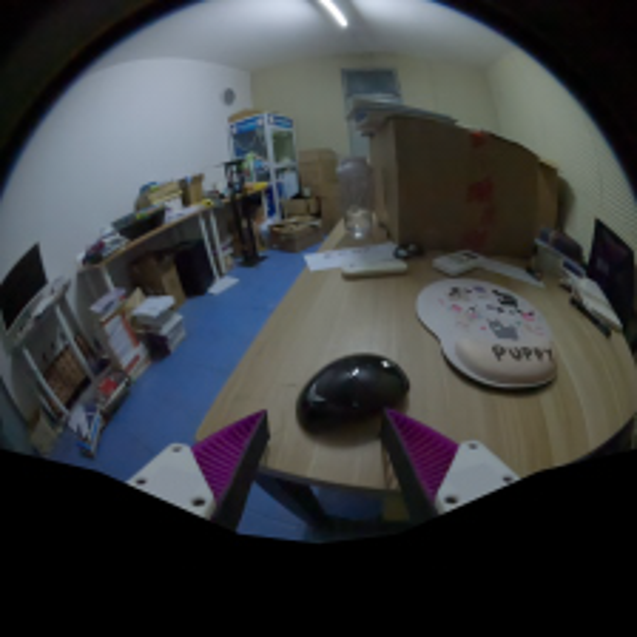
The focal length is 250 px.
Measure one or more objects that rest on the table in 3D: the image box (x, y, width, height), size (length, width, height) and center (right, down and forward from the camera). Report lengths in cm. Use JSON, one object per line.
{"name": "black computer mouse", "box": [296, 353, 114, 79], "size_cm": [10.1, 5.4, 3.0], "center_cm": [2.9, 6.7, 21.5]}

